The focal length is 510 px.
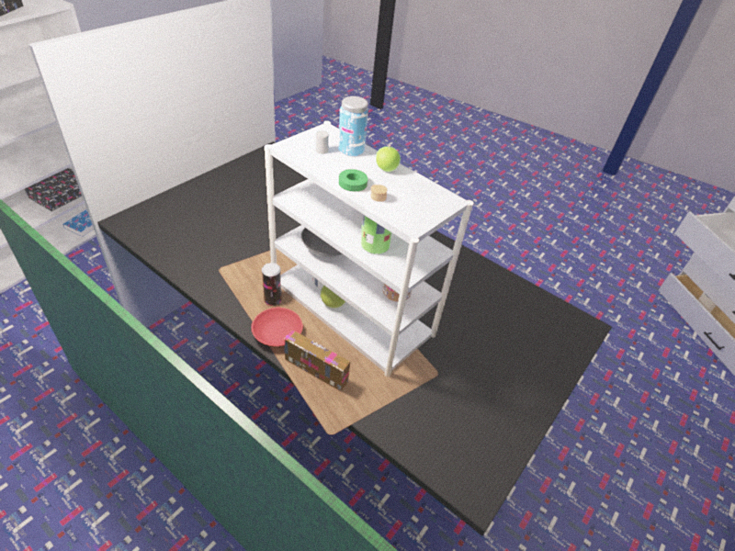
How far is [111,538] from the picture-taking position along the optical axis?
159.6cm

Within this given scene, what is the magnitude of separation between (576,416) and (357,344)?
1133 mm

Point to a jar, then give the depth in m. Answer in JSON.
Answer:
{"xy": [353, 126], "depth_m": 1.227}

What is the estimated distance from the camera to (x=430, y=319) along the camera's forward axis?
1568 mm

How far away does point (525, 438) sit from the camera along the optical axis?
4.276 ft

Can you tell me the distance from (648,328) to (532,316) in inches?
46.99

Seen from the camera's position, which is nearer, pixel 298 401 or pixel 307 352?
pixel 307 352

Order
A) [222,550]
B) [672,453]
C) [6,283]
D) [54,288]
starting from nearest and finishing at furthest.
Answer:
[54,288], [222,550], [672,453], [6,283]

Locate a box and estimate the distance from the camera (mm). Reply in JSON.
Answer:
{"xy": [317, 360], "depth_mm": 1323}

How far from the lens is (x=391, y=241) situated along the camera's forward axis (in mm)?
1305

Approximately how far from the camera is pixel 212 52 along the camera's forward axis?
5.832 ft

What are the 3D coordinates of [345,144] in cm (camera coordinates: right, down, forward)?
(-5.3, -32.2, 126.5)

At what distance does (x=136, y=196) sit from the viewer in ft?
5.989

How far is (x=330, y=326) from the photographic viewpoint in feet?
4.932

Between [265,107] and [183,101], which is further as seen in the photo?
[265,107]

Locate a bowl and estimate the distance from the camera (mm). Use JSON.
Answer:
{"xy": [276, 325], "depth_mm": 1489}

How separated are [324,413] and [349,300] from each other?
0.972ft

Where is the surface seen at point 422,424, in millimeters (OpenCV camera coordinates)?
(139, 379, 1305)

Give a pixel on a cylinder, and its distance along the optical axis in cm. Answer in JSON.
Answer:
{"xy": [322, 142], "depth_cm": 126.0}

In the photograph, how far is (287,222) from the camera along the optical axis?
1841 millimetres

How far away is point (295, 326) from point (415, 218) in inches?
21.46
